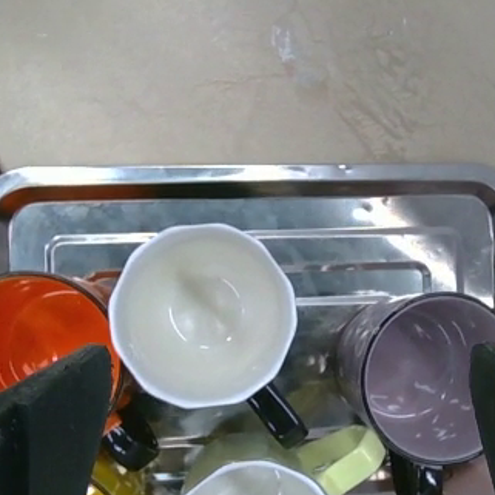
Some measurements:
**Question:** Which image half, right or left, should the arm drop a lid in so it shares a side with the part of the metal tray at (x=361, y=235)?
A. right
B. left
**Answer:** A

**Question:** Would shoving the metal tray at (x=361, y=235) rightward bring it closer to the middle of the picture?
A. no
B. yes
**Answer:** A

